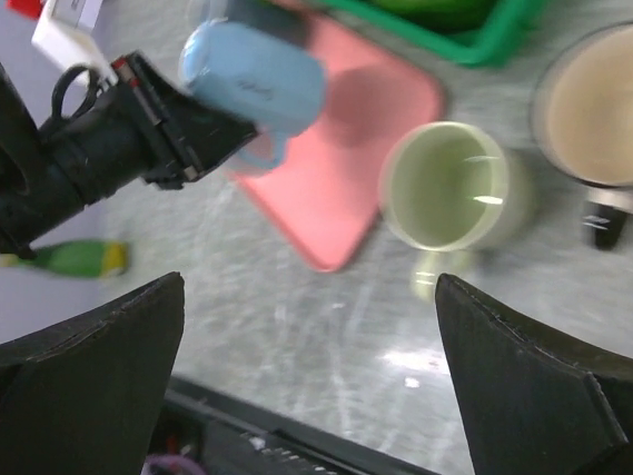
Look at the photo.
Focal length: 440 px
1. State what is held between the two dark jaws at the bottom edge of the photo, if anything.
Nothing, the jaws are empty.
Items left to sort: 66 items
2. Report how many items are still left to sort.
There are 66 items left to sort.
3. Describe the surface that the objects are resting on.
The objects are on a grey, slightly shiny surface with scuffs and light marks.
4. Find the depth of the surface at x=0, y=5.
759 mm.
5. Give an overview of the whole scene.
A grey work surface holds a pale green mug, a flat pink item and a round tan object, with part of a green container at the top. On the left, a black robotic arm reaches in beside a light blue mug. Two dark gripper jaws frame the bottom of the view.
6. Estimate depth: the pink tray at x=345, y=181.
453 mm.
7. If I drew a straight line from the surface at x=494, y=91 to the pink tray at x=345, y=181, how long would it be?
165 mm.
